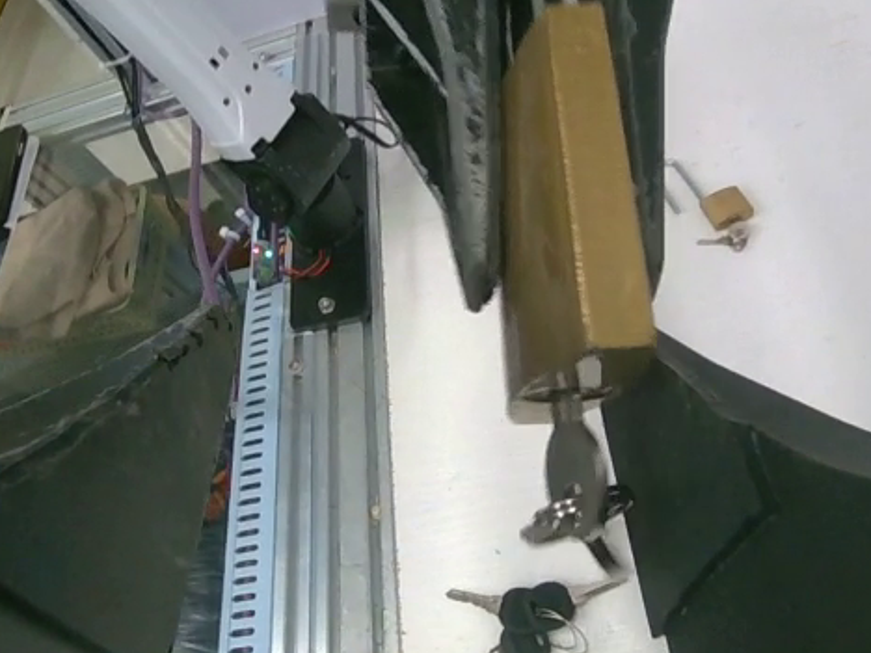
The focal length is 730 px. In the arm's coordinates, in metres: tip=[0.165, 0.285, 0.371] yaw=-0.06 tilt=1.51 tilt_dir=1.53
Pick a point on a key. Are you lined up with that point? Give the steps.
Key: pixel (520, 650)
Going straight down, the gripper lands at: (594, 603)
Gap right in the picture: about -0.046 m
Gap up in the picture: about -0.024 m
Picture right, in the arm's axes = (cos(yaw), sin(yaw)) = (cos(-0.06), sin(-0.06)) = (0.998, -0.060)
Picture up, in the arm's axes = (-sin(yaw), cos(yaw)) = (0.060, 0.998)
Move = gap right * picture right + gap up * picture up = -0.046 * (0.998, -0.060) + (-0.024) * (0.060, 0.998) = (-0.047, -0.021) m
Goal = tip + move = (0.165, 0.285) + (-0.047, -0.021) = (0.118, 0.264) m
Distance to move = sqrt((-0.047)^2 + (-0.021)^2) = 0.051 m
Lined up (within 0.02 m)? 0.051 >= 0.02, so no
